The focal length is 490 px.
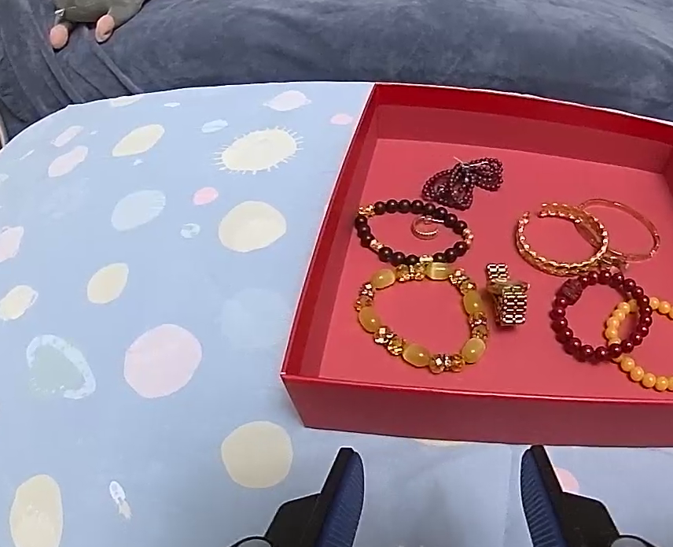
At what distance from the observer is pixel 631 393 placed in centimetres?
20.4

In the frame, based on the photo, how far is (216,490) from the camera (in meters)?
0.20

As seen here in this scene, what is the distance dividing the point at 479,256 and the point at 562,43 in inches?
25.60

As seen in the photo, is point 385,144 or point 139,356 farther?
point 385,144

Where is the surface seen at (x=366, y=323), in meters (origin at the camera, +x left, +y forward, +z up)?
(-0.015, 0.247, -0.025)

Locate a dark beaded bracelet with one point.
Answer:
(412, 232)

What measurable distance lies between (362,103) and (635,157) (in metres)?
0.24

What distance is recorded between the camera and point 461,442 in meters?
0.20

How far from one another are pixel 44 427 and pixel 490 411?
239 mm

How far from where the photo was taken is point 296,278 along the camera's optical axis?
0.28m

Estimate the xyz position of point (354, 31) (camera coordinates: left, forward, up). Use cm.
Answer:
(-1.2, 77.0, 42.1)

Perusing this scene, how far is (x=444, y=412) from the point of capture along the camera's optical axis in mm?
182

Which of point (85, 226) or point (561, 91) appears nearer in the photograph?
point (85, 226)

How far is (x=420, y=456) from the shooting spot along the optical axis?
201 millimetres

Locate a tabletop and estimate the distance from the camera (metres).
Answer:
(125, 309), 0.280 metres

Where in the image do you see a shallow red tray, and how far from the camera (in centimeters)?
[542,408], 16.6 centimeters

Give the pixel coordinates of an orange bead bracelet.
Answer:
(663, 345)

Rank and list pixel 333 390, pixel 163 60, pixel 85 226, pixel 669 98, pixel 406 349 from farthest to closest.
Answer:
pixel 163 60 → pixel 669 98 → pixel 85 226 → pixel 406 349 → pixel 333 390

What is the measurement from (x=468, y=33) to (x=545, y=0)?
19.3cm

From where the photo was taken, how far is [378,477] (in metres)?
0.20

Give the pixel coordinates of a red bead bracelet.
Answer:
[597,317]

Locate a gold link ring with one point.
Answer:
(506, 295)

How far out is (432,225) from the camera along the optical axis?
0.976 feet
